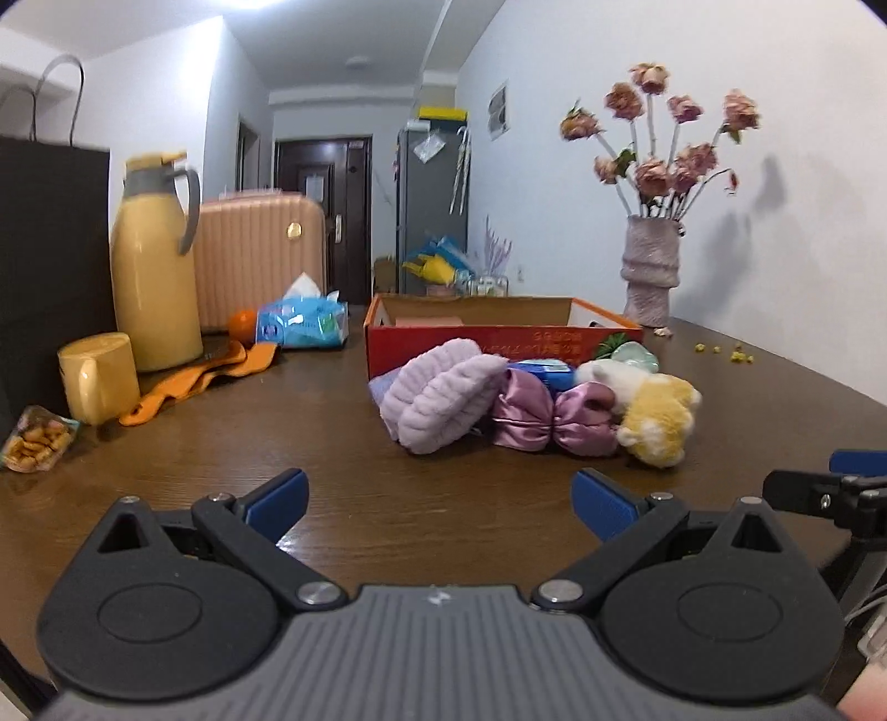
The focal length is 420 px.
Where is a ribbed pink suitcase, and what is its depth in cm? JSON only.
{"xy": [254, 244], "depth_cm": 63.7}
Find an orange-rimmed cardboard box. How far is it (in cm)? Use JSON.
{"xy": [565, 331], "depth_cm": 45.2}
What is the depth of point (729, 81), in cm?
62.3
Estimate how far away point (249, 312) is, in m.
0.617
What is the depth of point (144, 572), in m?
0.053
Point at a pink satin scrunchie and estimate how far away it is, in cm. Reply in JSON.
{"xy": [528, 419], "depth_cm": 31.5}
